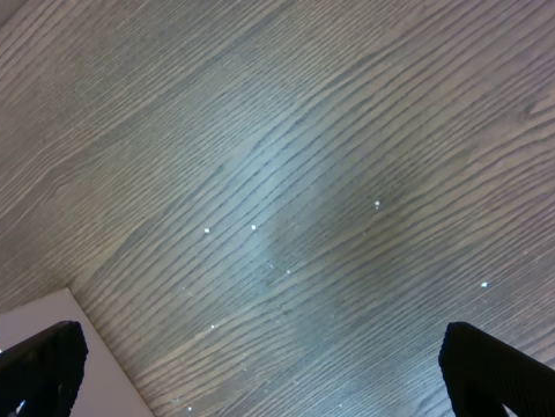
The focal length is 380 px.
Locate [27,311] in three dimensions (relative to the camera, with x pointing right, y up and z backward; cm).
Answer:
(-21.9, -8.9, -31.4)

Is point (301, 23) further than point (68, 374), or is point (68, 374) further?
point (301, 23)

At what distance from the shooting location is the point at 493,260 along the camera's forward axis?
33.8 centimetres

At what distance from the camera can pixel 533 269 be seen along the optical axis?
335 millimetres

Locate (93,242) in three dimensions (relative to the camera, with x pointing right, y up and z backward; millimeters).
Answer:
(-186, -34, -368)

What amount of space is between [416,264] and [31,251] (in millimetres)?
381

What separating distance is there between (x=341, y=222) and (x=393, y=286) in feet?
0.24

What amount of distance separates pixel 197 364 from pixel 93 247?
0.16m

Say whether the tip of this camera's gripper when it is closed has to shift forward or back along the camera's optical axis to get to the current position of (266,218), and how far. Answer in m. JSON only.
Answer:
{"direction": "forward", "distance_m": 0.257}

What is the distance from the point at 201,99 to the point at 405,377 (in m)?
0.32

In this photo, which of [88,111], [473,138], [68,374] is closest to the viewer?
[68,374]

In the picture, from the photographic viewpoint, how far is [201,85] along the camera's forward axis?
0.35 metres

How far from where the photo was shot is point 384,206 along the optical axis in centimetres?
34.3

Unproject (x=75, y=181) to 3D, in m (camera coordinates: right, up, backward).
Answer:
(-0.204, 0.027, -0.366)

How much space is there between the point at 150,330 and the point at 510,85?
39.9 centimetres

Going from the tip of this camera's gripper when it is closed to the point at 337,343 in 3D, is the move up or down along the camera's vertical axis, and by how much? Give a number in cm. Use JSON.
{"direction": "down", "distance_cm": 9.1}

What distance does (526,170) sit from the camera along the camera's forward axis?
332 millimetres

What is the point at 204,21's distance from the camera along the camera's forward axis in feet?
1.14

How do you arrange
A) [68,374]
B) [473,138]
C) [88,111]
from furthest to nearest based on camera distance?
[88,111]
[473,138]
[68,374]

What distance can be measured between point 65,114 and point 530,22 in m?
0.43

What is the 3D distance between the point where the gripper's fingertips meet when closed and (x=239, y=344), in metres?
0.28

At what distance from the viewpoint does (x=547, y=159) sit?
1.083 feet

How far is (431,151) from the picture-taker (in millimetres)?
337

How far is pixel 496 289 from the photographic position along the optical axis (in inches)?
13.33

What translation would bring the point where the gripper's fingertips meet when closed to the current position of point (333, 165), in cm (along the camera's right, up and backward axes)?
(5.6, 7.4, -25.0)

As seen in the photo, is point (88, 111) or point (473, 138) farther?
point (88, 111)

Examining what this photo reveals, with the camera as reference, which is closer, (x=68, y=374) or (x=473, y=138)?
(x=68, y=374)
